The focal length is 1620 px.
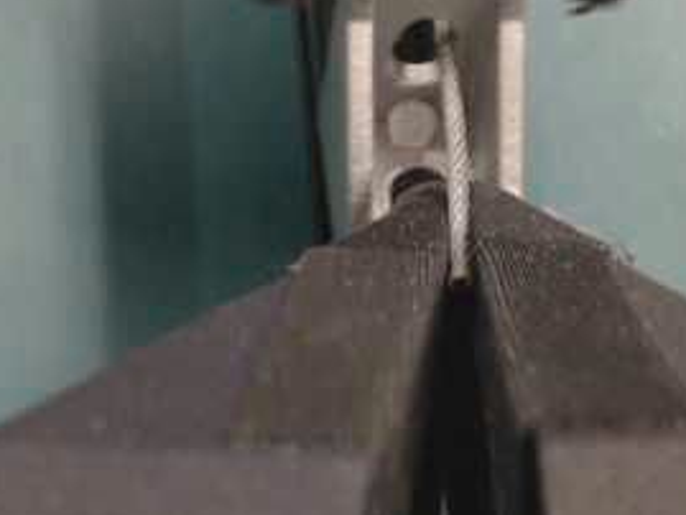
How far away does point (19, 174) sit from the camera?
22.0 cm

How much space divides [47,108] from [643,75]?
9.0 centimetres

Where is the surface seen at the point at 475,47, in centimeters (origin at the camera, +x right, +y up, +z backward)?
(1.4, 2.2, -17.2)

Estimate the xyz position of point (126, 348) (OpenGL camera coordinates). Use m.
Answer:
(-0.027, -0.011, -0.207)

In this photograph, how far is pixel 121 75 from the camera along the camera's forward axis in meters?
0.23

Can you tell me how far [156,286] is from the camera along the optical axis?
0.21 meters

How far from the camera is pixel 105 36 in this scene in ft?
0.78

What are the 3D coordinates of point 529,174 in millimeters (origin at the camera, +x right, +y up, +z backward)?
(27, 12, -232)

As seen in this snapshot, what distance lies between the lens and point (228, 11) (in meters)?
0.24

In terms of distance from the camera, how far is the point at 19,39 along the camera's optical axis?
23.4cm

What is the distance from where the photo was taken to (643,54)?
0.25 meters

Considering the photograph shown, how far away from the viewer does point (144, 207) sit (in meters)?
0.22

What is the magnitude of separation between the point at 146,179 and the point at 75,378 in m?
0.03

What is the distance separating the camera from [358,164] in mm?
168
